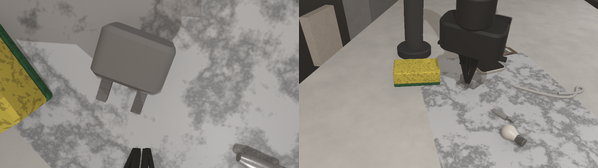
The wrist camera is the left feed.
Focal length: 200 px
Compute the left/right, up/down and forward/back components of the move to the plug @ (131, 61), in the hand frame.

left by 5 millimeters; up by 44 millimeters; forward by 16 millimeters

